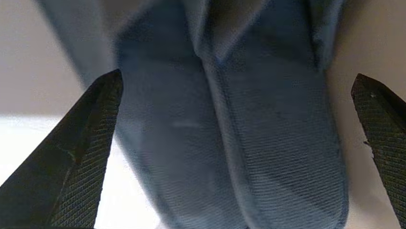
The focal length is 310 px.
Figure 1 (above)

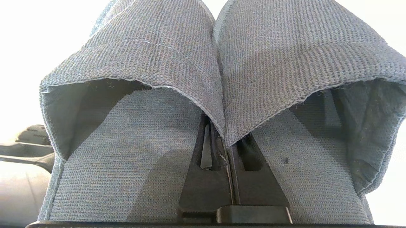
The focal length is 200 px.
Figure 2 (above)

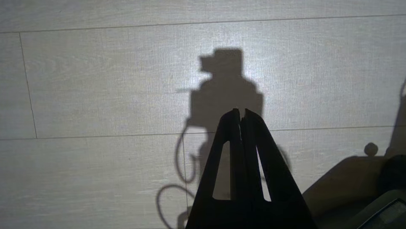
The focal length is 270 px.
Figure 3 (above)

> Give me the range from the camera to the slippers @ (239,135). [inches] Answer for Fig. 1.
7.4 in
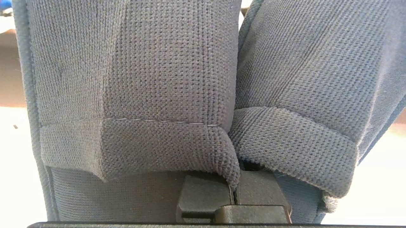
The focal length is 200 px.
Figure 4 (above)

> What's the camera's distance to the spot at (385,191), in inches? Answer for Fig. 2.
23.1 in
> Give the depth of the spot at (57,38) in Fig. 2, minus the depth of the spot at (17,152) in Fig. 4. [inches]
-13.0 in
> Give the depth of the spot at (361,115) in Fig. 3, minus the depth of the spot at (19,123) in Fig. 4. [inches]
-17.4 in
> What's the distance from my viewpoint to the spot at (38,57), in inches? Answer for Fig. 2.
19.8 in
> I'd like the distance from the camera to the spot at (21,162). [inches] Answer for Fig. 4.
31.6 in
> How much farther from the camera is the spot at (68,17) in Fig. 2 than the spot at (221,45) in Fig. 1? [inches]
12.1 in
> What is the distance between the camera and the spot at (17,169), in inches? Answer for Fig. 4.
30.7 in
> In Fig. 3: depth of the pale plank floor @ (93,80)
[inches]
20.5 in
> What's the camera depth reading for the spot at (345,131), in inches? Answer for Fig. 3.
19.7 in
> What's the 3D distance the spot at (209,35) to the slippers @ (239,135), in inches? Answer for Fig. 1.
2.5 in
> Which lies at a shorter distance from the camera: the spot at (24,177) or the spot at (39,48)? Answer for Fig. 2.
The spot at (24,177)
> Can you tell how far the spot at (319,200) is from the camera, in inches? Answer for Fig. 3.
20.5 in
